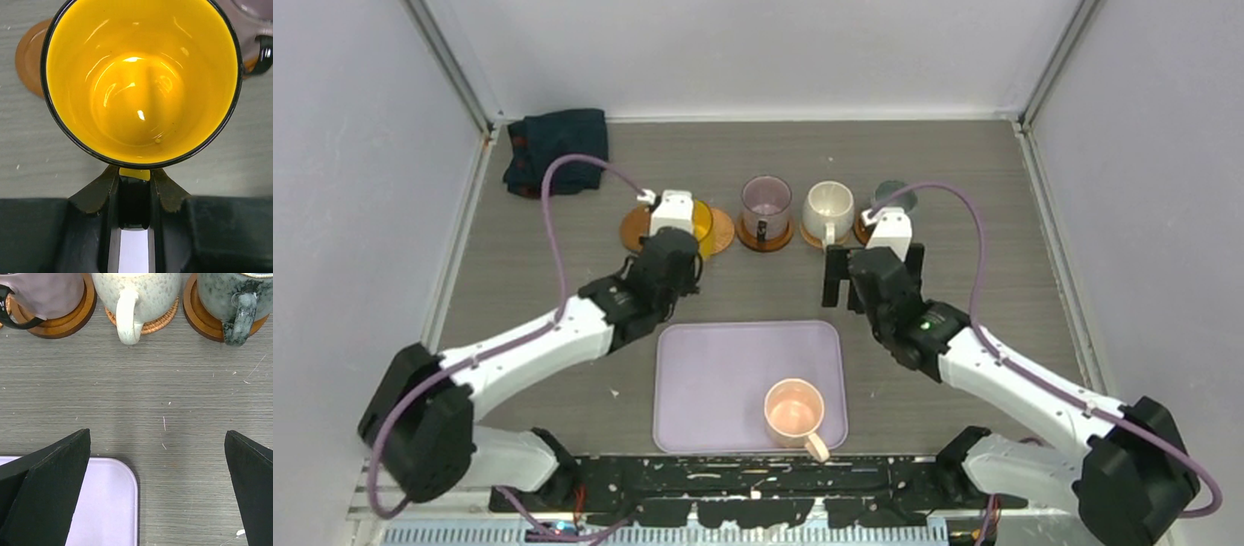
### How far does the arm still need to advance before the fingertips are even with the smooth dark coaster at x=64, y=325 in millimetres?
~179 mm

### Estimate the straight-line distance from the gripper tips to the cream speckled cup at x=136, y=281. Answer in millimetres.
~143 mm

### Please say if the smooth dark coaster at x=64, y=325 is on the left or right of the tool.
Left

### How far forward along the gripper's pointing direction does the grey-green cup at x=239, y=283 sit relative to the gripper's fingertips in millimetres?
~132 mm

### From the jaws, how far left or right is the brown coaster at x=201, y=319 in millimetres?
Right: 53 mm

